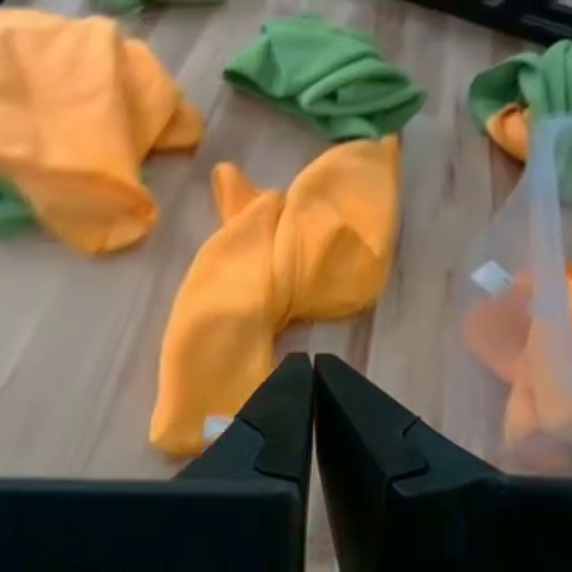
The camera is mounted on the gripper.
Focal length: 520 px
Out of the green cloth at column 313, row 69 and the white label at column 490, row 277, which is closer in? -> The white label.
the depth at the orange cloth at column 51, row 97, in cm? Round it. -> 39 centimetres.
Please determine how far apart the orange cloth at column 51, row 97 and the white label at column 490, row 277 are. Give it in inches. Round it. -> 14 inches.
